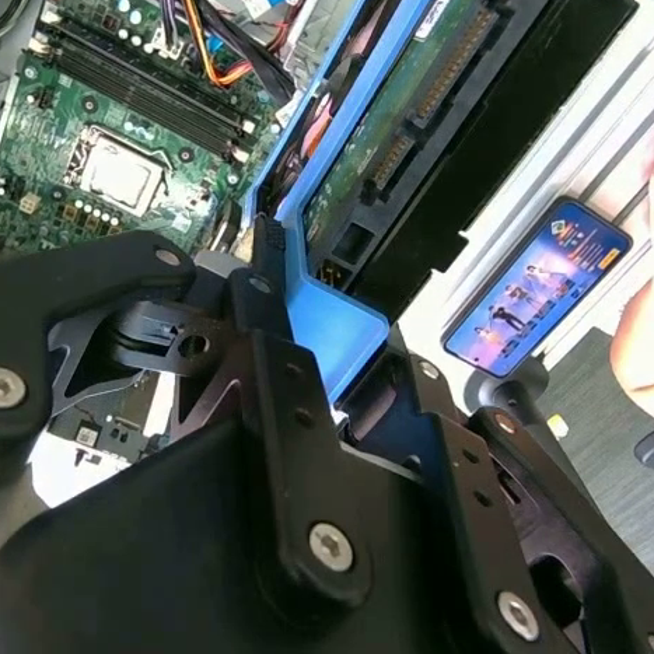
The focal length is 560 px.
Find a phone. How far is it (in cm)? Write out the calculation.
Location: (570, 251)
Edge pixels: (472, 365), (599, 217)
Span in the image = sqrt((599 - 472)^2 + (365 - 217)^2) = 195 px
Physical span ≈ 16.2 cm
Distance from the camera = focal length * physical span / span in the image = 560 * 16.2 / 195 = 46.5 cm
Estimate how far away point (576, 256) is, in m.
0.457
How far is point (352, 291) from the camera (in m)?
0.132
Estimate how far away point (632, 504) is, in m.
1.829
